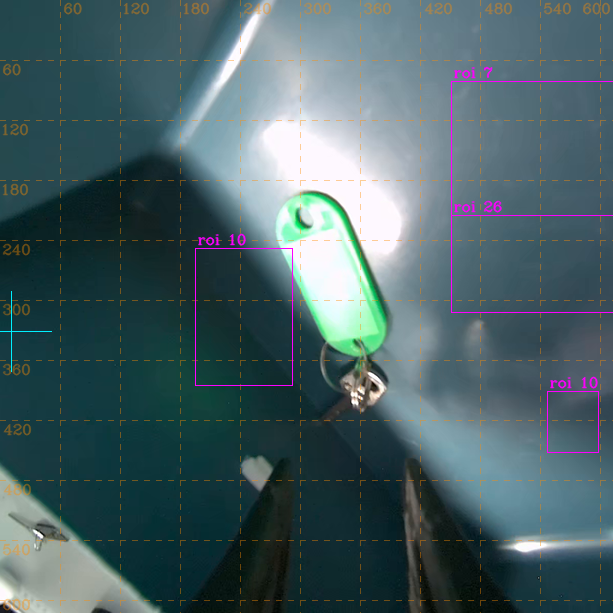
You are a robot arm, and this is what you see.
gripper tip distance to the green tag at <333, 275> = 61 millimetres.
